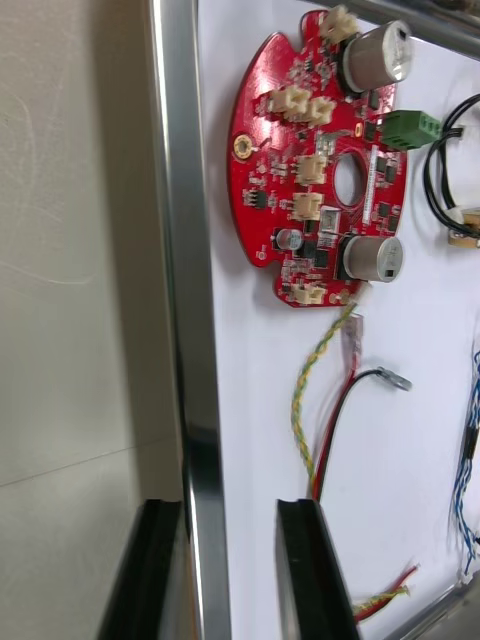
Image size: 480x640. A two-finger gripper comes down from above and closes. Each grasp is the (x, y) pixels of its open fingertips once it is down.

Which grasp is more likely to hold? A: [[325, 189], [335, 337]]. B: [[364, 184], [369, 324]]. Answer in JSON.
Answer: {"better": "B", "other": "misses"}

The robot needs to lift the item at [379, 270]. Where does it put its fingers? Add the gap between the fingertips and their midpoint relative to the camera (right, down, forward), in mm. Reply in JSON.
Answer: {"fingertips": [[359, 306], [370, 207]], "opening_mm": 39, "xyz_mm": [52, -24, 155]}

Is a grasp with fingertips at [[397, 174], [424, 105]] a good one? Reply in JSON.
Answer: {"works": true}

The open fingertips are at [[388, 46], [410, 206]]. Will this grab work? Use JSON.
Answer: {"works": false, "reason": "blocked"}

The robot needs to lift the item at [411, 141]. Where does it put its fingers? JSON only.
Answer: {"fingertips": [[393, 171], [413, 92]]}

